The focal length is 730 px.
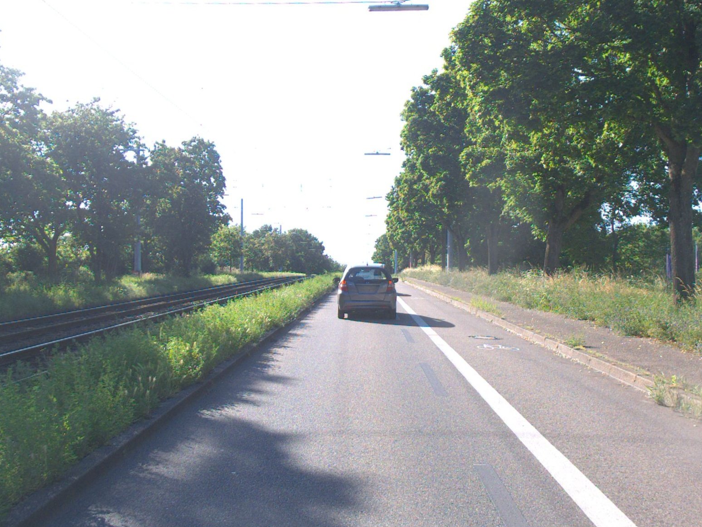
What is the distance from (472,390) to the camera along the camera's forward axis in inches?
346

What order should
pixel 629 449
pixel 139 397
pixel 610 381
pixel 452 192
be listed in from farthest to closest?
pixel 452 192 > pixel 610 381 > pixel 139 397 > pixel 629 449

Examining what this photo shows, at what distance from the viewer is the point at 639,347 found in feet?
40.4

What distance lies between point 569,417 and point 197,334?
473 centimetres

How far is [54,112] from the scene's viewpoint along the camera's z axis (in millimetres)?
49690

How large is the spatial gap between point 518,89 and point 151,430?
1009 centimetres

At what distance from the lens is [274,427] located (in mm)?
6865

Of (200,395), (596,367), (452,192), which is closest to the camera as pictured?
(200,395)

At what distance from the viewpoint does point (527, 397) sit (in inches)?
334

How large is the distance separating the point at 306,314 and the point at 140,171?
31.9m

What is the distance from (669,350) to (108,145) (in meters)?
45.0

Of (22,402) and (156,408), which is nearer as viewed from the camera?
(22,402)

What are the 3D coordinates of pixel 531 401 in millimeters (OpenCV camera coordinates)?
(2040, 1489, 8217)

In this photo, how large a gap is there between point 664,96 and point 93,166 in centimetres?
4219

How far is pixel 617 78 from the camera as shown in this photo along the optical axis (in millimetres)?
13754

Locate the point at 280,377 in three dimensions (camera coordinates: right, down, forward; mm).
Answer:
(-933, 1441, 9814)

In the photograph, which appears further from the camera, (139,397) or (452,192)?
(452,192)

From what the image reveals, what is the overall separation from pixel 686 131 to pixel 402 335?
6645mm

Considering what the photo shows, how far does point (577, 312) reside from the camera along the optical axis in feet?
60.6

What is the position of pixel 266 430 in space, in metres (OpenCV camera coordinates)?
(-0.76, 1.44, 6.69)

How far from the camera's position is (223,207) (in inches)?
2946

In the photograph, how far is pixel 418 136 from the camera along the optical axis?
38.5 m

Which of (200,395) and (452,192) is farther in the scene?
(452,192)
